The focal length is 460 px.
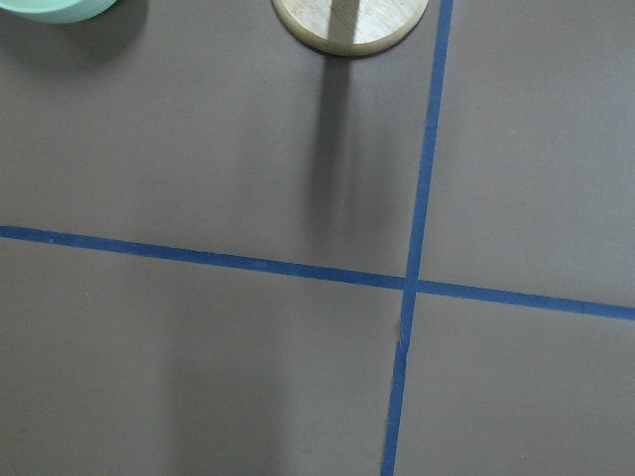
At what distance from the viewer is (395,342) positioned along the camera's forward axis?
0.365 metres

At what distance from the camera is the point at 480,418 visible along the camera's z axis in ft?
1.191

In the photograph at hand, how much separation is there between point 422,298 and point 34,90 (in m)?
0.355

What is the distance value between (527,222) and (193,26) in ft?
1.026

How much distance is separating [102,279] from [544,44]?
0.404 meters

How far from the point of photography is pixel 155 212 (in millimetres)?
367

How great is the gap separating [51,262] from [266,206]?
0.582ft

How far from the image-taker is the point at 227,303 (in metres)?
0.365

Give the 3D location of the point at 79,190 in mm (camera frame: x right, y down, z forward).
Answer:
(-192, -37, 368)

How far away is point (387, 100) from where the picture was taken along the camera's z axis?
371 millimetres

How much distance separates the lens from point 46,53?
14.63 inches

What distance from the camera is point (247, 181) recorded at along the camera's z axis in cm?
36.9

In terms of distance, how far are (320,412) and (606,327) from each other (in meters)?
0.238

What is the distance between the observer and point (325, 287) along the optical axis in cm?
36.6

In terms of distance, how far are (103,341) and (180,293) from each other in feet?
0.234

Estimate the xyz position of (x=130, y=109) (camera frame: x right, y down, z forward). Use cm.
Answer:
(-15.2, -10.3, 37.0)

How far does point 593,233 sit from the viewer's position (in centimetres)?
36.8

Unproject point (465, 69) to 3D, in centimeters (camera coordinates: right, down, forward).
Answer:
(11.9, -13.5, 37.2)
